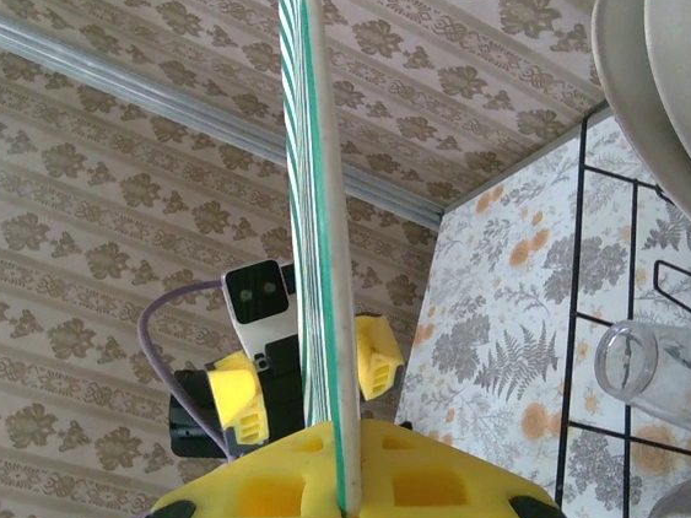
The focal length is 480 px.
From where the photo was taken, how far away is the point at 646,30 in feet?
0.682

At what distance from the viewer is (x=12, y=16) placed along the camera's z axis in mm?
822

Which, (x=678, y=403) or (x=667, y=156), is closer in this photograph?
(x=667, y=156)

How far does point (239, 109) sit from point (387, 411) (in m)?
0.640

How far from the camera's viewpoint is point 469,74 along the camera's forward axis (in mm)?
661

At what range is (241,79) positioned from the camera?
813 mm

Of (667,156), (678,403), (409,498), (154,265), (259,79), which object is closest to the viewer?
(409,498)

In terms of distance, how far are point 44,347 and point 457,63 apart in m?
0.769

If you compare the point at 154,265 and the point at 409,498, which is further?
the point at 154,265

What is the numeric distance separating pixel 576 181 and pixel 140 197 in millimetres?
717

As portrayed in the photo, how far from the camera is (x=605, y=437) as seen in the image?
438mm

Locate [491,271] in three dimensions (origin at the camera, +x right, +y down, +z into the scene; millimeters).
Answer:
(221, 20, 727)

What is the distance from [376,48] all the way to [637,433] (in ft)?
1.818

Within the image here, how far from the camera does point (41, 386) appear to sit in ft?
2.476

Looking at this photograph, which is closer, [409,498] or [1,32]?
[409,498]

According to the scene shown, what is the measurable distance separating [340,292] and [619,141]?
2.018 ft

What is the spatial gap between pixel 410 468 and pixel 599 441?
1.503 ft

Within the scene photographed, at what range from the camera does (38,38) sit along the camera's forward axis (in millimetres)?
841

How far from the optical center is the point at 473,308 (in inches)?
29.08

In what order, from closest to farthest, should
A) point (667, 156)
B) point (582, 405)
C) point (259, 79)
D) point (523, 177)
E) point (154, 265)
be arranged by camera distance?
point (667, 156) < point (582, 405) < point (523, 177) < point (259, 79) < point (154, 265)

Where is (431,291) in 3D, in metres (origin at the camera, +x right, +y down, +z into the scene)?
(0.160, 0.061, 0.898)

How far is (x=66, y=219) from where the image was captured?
82.1 centimetres

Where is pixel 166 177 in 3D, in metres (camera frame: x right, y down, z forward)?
(-0.334, -0.152, 0.891)
